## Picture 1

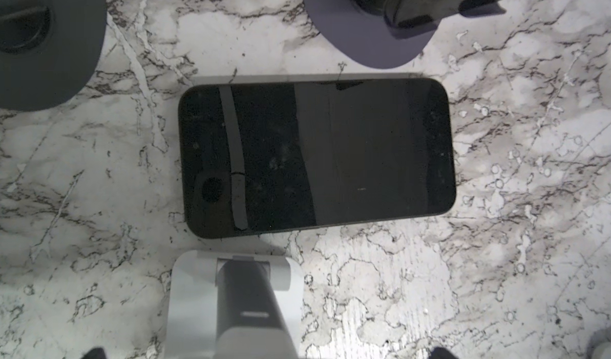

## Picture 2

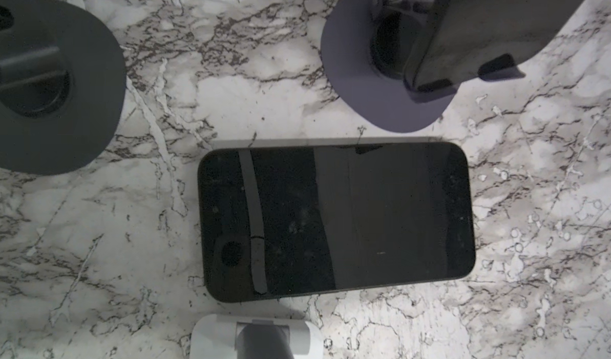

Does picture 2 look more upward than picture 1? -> yes
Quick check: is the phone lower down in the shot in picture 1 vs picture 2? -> no
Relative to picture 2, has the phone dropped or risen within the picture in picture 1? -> risen
